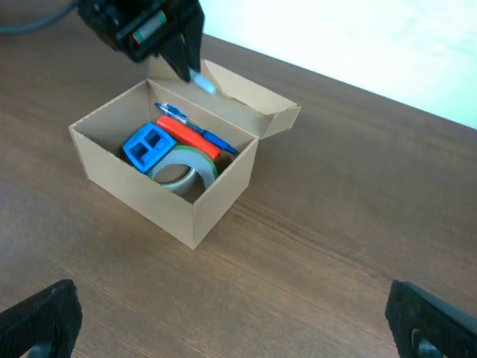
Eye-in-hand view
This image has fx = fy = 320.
With respect to the white tape roll located at (187, 155), the fingertips show up on the right side of the frame.
Toward the blue block located at (150, 143), the white tape roll located at (187, 155) needs a camera-frame move of 4 cm to the left, 1 cm up and 2 cm back.
